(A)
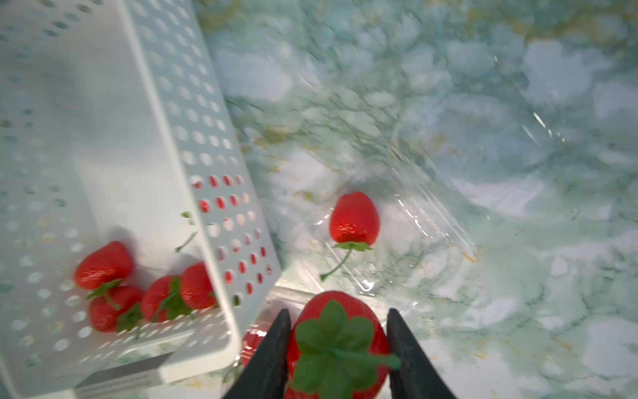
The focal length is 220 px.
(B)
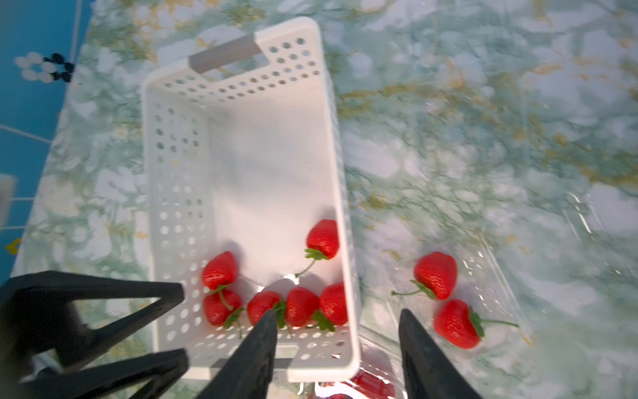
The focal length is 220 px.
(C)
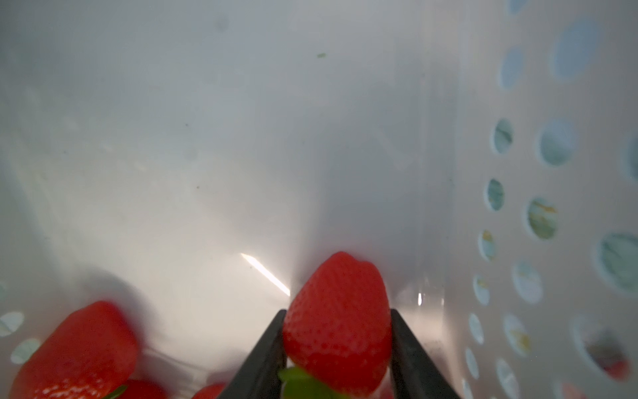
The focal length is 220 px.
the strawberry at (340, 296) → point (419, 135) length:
62 millimetres.
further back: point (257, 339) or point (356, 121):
Point (257, 339).
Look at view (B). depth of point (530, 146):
229 millimetres.
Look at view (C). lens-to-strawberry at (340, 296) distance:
79 millimetres.
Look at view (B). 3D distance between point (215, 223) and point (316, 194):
149 millimetres.
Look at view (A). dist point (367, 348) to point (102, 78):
331 millimetres.
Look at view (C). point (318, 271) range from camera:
90 millimetres.
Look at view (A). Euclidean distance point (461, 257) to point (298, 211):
144 millimetres.
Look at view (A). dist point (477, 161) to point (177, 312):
286 millimetres.
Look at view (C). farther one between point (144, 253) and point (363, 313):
Point (144, 253).
